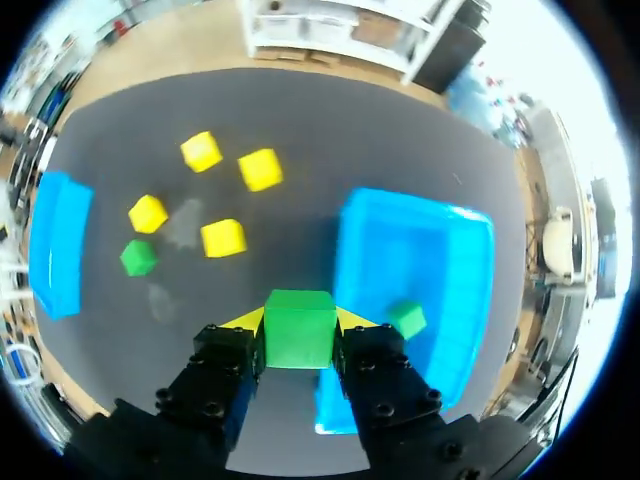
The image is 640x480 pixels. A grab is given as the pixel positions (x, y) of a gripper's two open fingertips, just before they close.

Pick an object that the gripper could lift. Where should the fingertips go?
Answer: [[143, 195], [163, 238]]

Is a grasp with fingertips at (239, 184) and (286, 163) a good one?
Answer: Yes

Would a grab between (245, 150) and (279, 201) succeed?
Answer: Yes

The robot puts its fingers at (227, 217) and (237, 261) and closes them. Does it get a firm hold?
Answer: Yes

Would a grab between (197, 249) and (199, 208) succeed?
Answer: No

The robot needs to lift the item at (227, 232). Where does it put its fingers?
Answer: [[204, 245], [253, 233]]

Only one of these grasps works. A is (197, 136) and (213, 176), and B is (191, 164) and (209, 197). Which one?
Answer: A

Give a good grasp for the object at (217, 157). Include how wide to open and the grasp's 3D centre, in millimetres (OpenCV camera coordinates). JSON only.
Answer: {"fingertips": [[185, 167], [225, 143]], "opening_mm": 56, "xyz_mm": [-121, -92, 216]}

